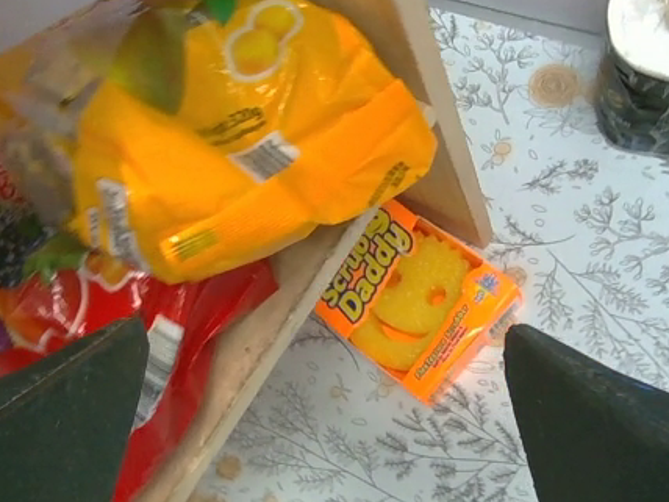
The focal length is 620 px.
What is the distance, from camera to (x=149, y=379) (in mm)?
223

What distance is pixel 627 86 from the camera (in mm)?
393

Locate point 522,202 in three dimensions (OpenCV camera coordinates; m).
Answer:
(0.145, -0.037, 0.472)

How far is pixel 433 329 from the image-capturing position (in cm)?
42.4

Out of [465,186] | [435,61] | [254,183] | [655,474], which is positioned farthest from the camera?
[465,186]

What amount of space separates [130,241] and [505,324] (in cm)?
31.7

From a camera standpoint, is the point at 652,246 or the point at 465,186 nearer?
the point at 465,186

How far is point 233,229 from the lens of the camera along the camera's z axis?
0.202m

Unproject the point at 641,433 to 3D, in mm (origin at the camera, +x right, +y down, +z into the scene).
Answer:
(43, 25, 85)

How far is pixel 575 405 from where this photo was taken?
0.107m

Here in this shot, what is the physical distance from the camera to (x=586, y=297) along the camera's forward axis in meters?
0.435

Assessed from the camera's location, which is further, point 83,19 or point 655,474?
point 83,19

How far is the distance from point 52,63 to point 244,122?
74 millimetres

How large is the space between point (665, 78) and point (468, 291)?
0.578 ft

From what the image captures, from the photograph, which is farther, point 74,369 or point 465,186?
point 465,186

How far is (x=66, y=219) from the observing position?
214mm

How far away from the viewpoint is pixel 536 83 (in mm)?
499

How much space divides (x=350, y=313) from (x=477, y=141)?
17.8 cm

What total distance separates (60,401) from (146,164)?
0.101 metres

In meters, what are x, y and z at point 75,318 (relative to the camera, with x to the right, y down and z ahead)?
(-0.100, 0.026, 0.235)

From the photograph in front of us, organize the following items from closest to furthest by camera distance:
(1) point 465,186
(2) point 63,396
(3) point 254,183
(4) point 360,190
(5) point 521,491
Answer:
(2) point 63,396 → (3) point 254,183 → (4) point 360,190 → (1) point 465,186 → (5) point 521,491

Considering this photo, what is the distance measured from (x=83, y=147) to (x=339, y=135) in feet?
0.288

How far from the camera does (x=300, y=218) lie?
218mm
